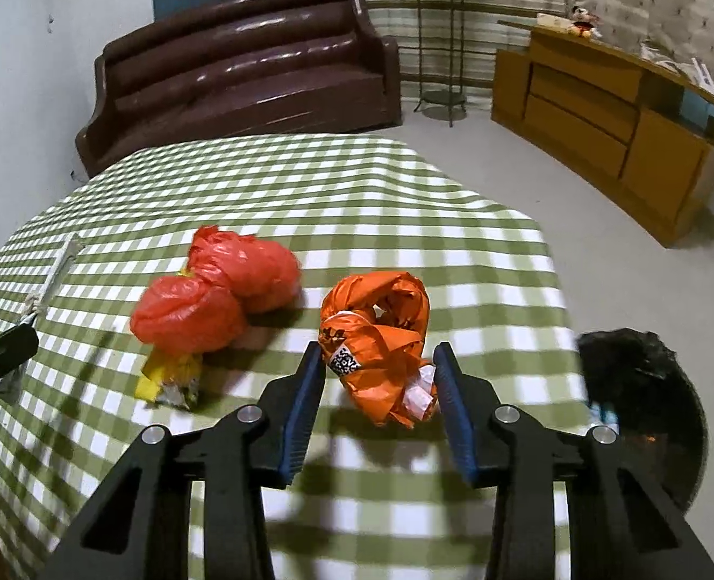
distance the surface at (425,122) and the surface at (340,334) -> 77.1 in
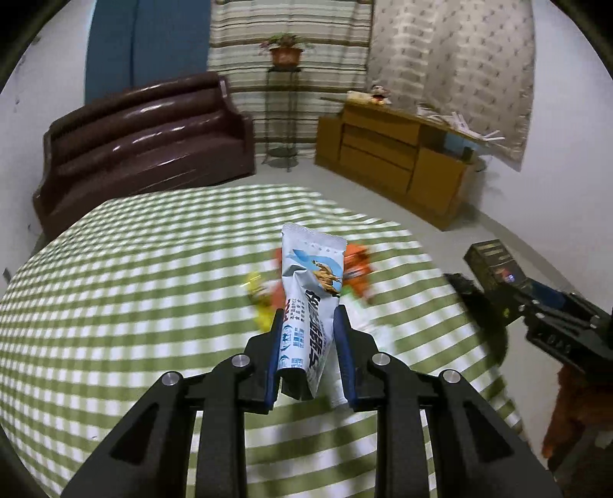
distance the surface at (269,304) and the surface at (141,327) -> 5.3 in
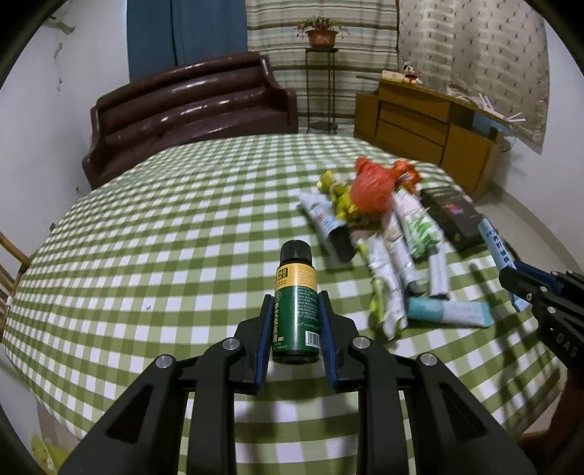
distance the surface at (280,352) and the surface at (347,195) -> 6.6 in
